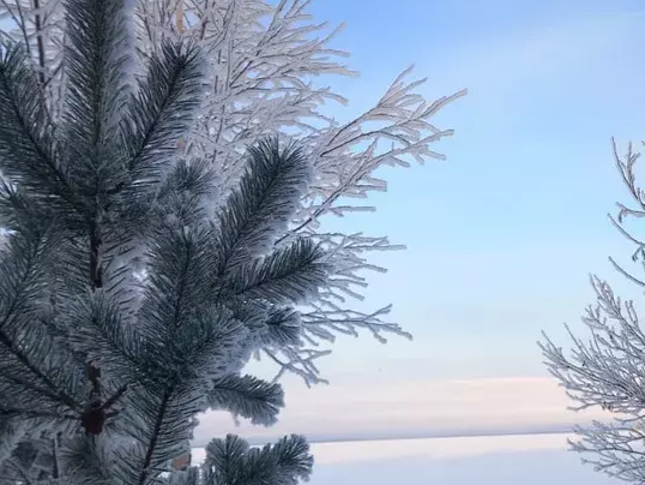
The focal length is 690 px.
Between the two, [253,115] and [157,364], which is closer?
[157,364]

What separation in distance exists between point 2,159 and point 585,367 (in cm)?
527

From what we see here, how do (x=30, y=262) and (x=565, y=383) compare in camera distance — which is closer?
(x=30, y=262)

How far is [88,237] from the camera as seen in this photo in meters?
1.93

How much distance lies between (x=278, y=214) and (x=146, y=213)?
36 centimetres

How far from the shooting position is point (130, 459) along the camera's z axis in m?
1.62

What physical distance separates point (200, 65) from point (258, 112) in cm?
342

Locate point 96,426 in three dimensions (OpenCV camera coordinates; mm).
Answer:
(-624, 518, 1980)

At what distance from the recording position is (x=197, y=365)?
1419mm

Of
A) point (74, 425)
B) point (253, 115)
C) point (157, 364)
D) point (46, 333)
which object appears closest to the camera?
point (157, 364)

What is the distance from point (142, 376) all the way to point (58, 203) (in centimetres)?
57

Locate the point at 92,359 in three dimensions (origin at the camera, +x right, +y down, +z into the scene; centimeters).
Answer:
(-52, 27, 165)

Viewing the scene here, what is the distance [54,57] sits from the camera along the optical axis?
3293 millimetres

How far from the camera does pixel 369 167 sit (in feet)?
16.3

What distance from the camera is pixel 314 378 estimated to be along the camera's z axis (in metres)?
5.38

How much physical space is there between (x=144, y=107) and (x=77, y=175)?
0.77 feet

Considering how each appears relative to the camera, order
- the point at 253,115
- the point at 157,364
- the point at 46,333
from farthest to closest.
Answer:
the point at 253,115 → the point at 46,333 → the point at 157,364

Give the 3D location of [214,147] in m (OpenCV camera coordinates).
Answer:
(-0.62, -0.55, 4.24)

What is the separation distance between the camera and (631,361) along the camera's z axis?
18.5 feet

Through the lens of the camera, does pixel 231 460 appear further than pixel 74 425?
No

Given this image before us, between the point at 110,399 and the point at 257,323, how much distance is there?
1.82ft

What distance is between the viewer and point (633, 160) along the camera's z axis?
4.95 meters

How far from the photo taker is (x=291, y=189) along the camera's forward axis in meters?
1.72
